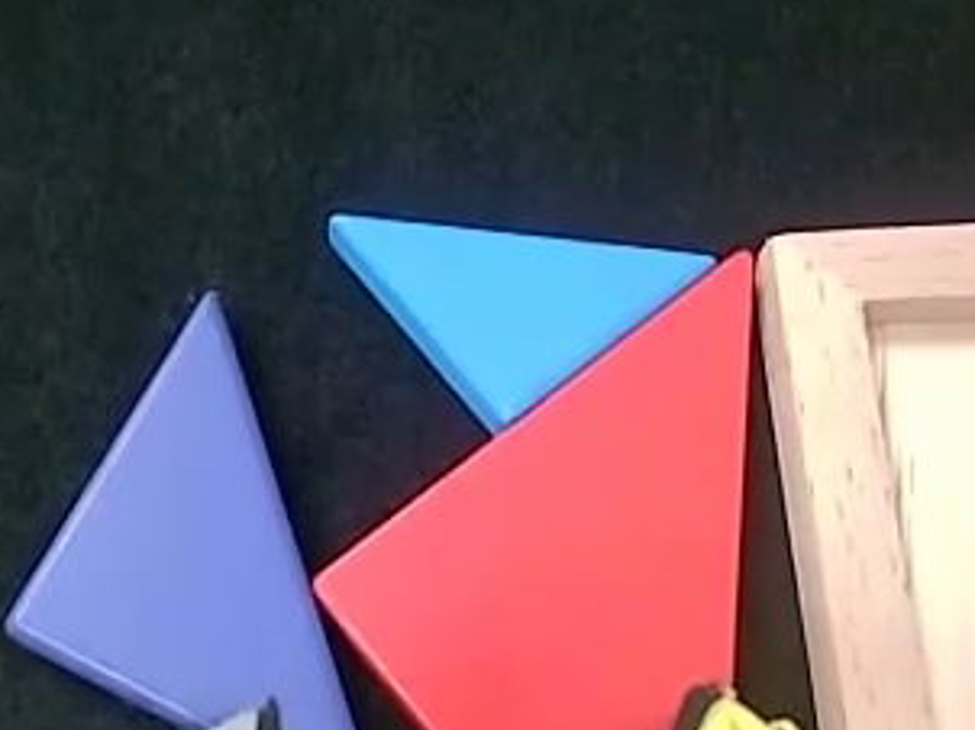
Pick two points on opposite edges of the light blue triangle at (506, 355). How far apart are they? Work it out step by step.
Actual size: about 2.5 cm
Edge pixels: (499, 428), (520, 232)
Size in the image = sqrt((520 - 499)^2 + (428 - 232)^2) = 197 px
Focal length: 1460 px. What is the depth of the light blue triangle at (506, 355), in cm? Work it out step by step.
Depth = focal length * actual size / size in the image = 1460 * 2.5 / 197 = 18.5 cm
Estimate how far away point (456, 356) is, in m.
0.175
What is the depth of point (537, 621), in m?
0.166
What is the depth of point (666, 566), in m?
0.168
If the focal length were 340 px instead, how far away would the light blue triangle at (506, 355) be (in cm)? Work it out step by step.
Depth = focal length * actual size / size in the image = 340 * 2.5 / 197 = 4.3 cm
